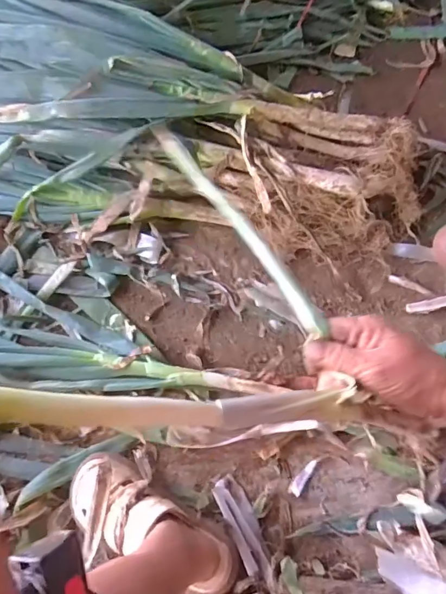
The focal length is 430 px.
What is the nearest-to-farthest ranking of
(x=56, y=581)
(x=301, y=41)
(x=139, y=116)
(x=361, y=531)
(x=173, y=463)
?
(x=56, y=581), (x=361, y=531), (x=173, y=463), (x=139, y=116), (x=301, y=41)

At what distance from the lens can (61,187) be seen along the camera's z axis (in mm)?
797

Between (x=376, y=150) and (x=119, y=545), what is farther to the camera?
(x=376, y=150)

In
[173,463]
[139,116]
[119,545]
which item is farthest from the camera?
[139,116]

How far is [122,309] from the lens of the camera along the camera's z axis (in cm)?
78.0

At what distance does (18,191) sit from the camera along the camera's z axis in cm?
83.0

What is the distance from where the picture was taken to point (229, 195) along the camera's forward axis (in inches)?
33.09

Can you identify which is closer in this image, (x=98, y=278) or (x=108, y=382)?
(x=108, y=382)

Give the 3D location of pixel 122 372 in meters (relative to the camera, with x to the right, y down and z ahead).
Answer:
(-0.160, 0.121, 0.692)

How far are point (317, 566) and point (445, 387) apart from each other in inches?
16.92

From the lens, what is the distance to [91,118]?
757mm

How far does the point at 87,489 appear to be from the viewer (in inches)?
23.65

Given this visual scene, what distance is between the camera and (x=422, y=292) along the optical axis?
0.798 meters

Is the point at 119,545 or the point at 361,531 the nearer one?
the point at 119,545

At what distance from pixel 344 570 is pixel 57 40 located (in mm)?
982

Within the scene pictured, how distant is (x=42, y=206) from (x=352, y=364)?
686mm

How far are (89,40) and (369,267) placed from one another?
0.663m

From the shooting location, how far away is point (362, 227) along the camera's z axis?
0.813 meters

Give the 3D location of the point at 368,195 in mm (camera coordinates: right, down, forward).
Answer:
(272, -189, 809)

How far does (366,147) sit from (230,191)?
0.920ft

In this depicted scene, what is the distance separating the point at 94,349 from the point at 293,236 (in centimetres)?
41.1

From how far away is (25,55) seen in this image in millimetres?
777

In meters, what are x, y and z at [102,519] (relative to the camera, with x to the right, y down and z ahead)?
(-0.161, 0.297, 0.577)
